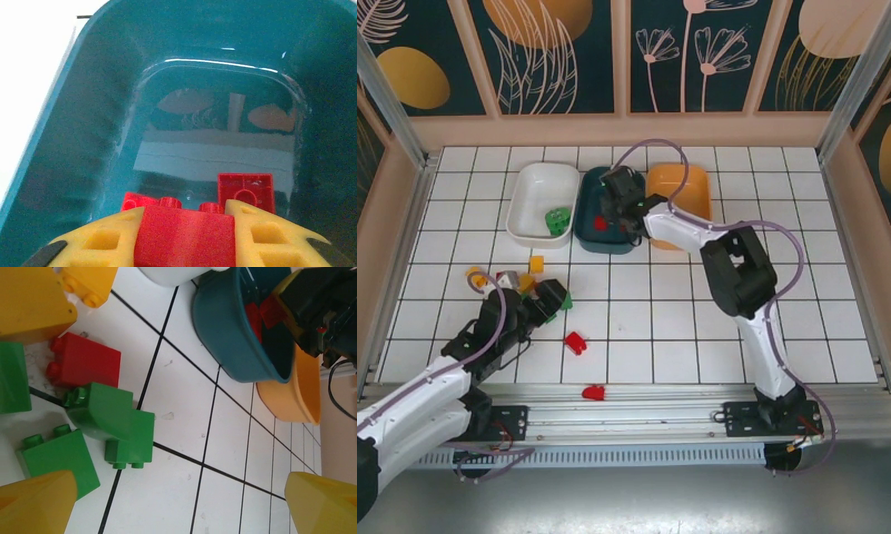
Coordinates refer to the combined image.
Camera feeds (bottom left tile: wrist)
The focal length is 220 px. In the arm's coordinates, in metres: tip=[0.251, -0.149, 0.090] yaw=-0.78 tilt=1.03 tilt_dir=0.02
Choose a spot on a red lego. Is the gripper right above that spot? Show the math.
Red lego: at (84, 361)
Going straight down, the gripper lands at: (99, 470)
Error right in the picture ≈ -0.017 m
Error up in the picture ≈ 0.067 m
Picture right, in the arm's axes = (cos(yaw), sin(yaw)) = (cos(-0.78), sin(-0.78)) = (0.711, -0.703)
Picture up, in the arm's axes = (-sin(yaw), cos(yaw)) = (0.703, 0.711)
Move = error right * picture right + error up * picture up = -0.017 * (0.711, -0.703) + 0.067 * (0.703, 0.711) = (0.035, 0.060) m
Target = tip + move = (0.251, -0.149) + (0.035, 0.060) = (0.286, -0.089) m
Distance to move = sqrt(0.035^2 + 0.060^2) = 0.069 m
Lined up (within 0.02 m)? 0.069 >= 0.02, so no
